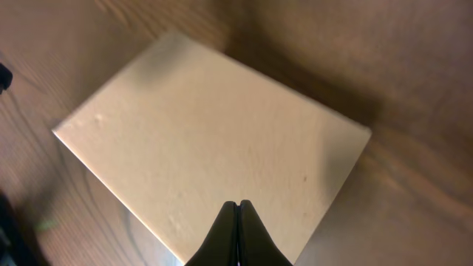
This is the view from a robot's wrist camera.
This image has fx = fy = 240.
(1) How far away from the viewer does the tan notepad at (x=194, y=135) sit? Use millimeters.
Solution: Maybe 183 mm.
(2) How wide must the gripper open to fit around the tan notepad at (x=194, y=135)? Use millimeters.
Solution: I'd estimate 139 mm.
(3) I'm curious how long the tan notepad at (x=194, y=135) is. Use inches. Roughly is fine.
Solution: Roughly 8 in.
